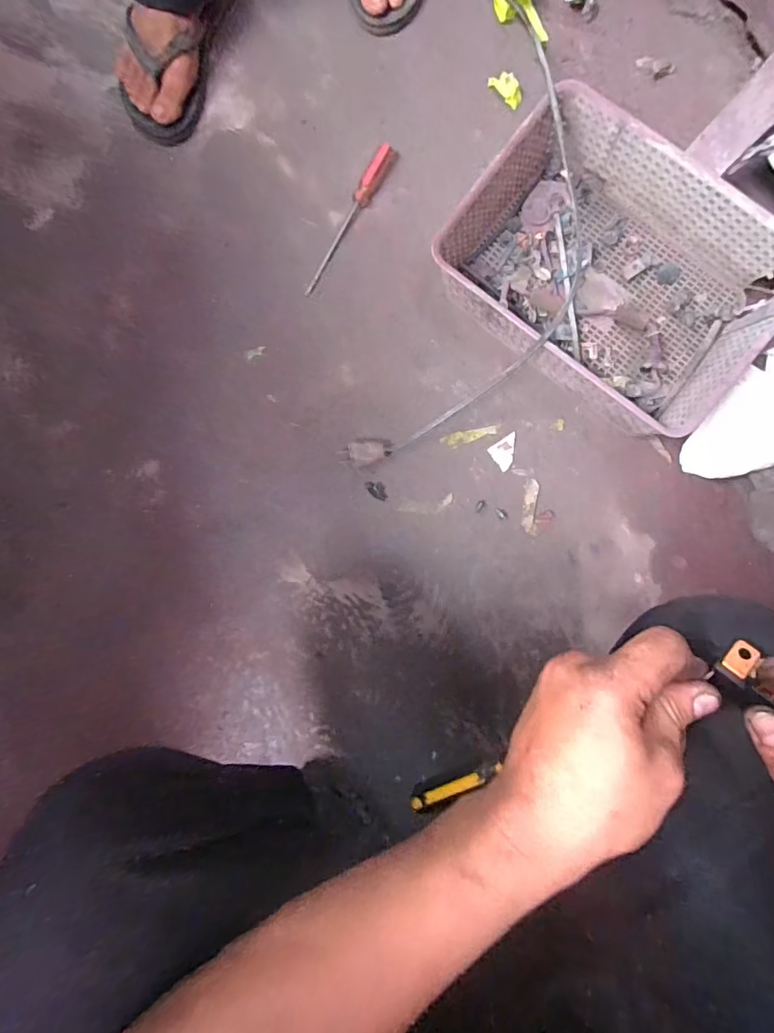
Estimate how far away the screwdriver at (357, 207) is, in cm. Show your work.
Opposite edges: (392, 146), (305, 294)
Physical span across the view ≈ 22.4 cm
Span in pixels = √((392 - 305)² + (294 - 146)²) = 172 px
Focal length ≈ 480 px
Distance from the camera = focal length · physical span / span in pixels = 480 · 22.4 / 172 = 62.5 cm
